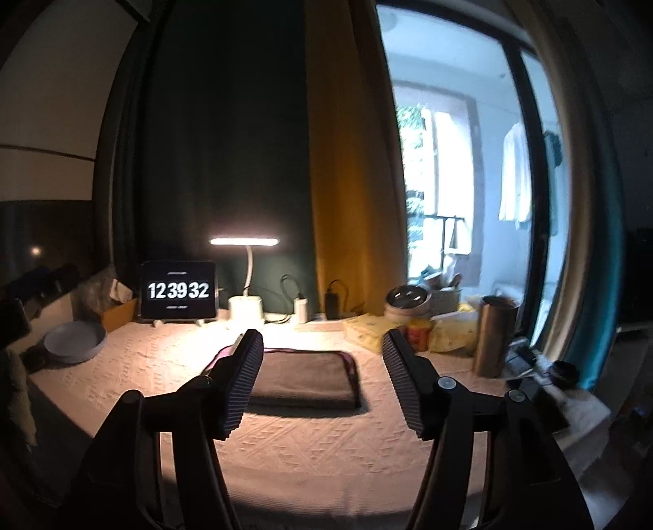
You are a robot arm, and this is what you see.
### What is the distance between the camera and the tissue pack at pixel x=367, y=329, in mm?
558 mm

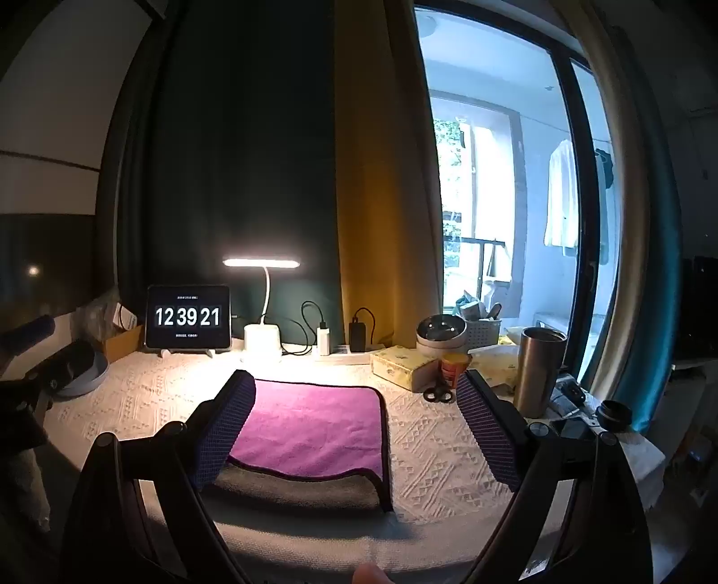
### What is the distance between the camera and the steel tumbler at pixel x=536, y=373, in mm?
374 mm

